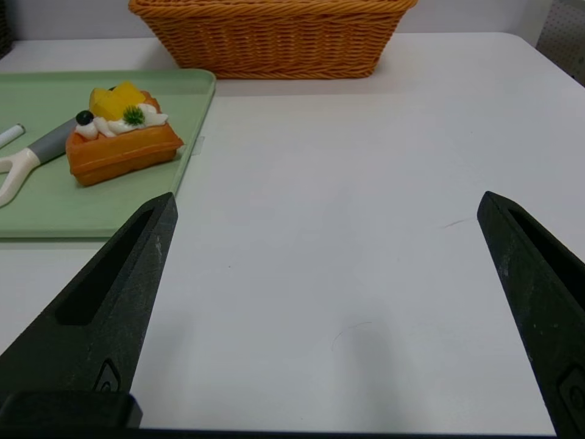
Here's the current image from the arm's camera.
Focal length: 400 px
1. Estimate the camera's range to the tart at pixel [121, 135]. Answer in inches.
12
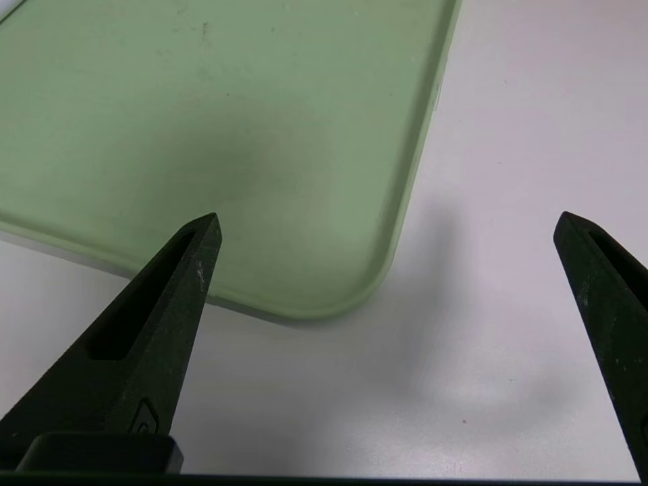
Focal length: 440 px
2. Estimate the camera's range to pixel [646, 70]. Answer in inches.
8
